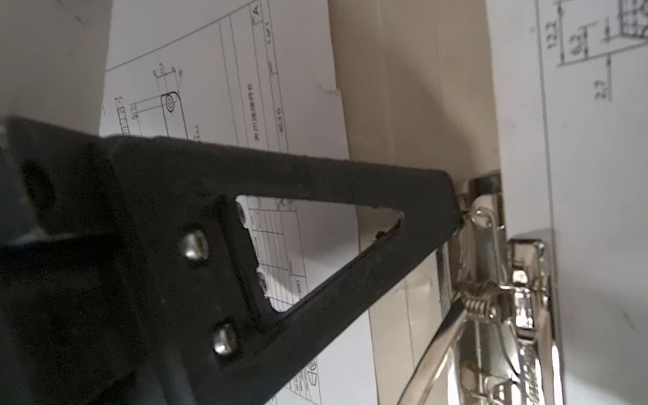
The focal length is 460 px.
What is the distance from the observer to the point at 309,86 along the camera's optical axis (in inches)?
6.53

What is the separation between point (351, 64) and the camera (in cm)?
15.0

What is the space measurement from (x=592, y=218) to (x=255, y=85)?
133 millimetres

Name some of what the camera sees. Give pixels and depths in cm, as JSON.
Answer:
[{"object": "clip lever", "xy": [412, 393], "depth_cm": 11.4}]

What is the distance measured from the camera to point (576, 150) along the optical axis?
100 mm

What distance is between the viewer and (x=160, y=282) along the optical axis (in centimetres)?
9.6

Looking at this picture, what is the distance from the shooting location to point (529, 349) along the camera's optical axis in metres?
0.115

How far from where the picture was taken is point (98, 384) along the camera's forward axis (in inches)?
3.46

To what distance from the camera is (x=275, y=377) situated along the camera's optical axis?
0.104 m

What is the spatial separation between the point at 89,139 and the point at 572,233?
0.105 m

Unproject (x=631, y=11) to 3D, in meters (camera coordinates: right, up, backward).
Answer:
(0.064, 0.037, -0.088)

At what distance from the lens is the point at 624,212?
0.306 ft

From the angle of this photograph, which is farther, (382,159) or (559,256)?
(382,159)

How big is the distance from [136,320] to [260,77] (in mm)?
111

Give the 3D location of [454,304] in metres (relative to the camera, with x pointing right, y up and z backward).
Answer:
(0.039, -0.029, -0.130)

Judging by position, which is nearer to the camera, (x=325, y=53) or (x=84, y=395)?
(x=84, y=395)

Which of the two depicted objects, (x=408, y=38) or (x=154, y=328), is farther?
(x=408, y=38)

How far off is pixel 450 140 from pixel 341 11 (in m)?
0.055
